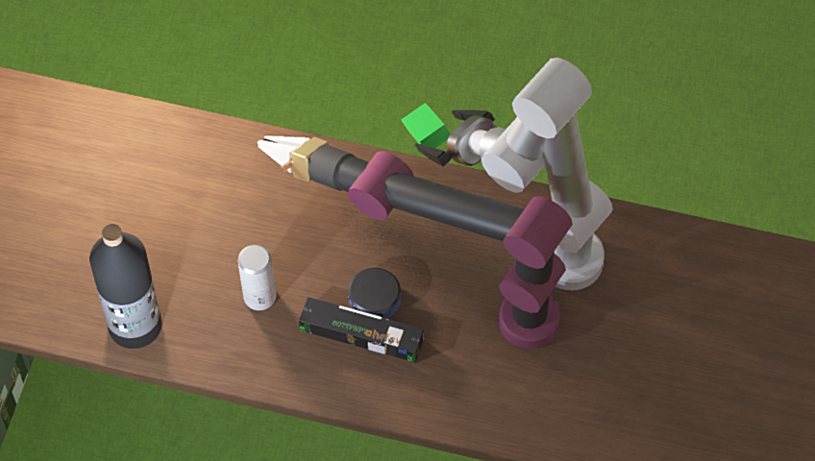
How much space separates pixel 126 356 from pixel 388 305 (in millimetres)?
431

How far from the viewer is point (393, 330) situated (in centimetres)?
376.9

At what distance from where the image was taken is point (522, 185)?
358.7 cm

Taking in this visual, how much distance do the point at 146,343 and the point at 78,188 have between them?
0.322 m

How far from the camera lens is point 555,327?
12.382 feet

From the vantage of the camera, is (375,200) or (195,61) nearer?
(375,200)

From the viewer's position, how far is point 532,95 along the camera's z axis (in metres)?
3.451

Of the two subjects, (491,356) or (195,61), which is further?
(195,61)

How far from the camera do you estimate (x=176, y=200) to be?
3.933 meters

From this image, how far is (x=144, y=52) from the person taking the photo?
509.1 centimetres

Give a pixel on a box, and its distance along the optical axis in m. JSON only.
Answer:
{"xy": [361, 329], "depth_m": 3.770}

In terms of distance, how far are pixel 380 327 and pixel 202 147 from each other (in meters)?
0.473

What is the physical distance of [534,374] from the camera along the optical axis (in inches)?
148.45

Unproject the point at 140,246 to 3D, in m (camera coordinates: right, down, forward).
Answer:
(-0.410, 0.024, 3.614)

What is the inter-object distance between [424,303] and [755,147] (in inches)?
53.57

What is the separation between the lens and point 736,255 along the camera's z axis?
3.870 meters

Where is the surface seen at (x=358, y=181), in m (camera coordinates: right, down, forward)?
(-0.078, -0.078, 3.699)
